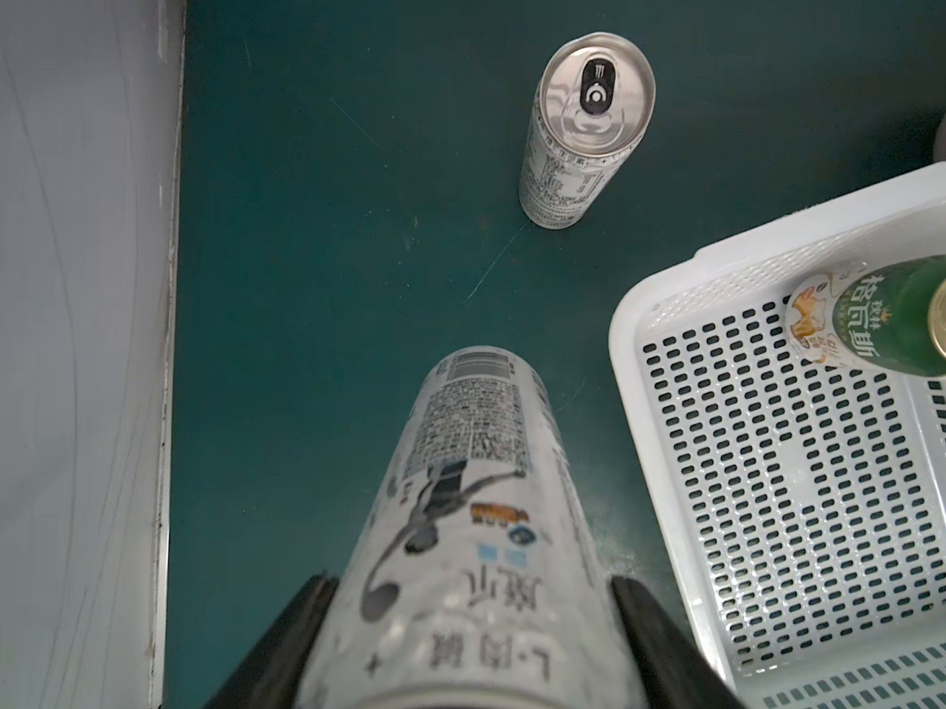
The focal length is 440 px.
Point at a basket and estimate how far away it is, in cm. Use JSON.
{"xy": [888, 516], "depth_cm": 33.8}
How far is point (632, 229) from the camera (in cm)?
34.6
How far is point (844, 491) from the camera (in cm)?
34.1
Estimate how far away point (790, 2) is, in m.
0.33
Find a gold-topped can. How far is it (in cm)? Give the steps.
Position in the image: (941, 314)
Opposite edges: (907, 261), (921, 376)
Size in the image = √((921 - 907)² + (376 - 261)²) = 116 px
Real size ≈ 5.9 cm
Distance from the camera = focal length · real size / size in the image = 440 · 5.9 / 116 = 22.4 cm
